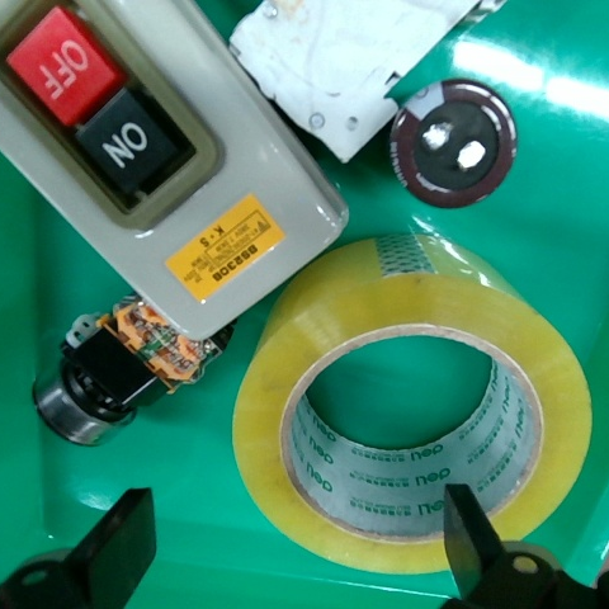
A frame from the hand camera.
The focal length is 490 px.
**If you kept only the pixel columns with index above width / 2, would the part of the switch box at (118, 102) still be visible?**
no

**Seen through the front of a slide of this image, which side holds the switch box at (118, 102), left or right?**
left

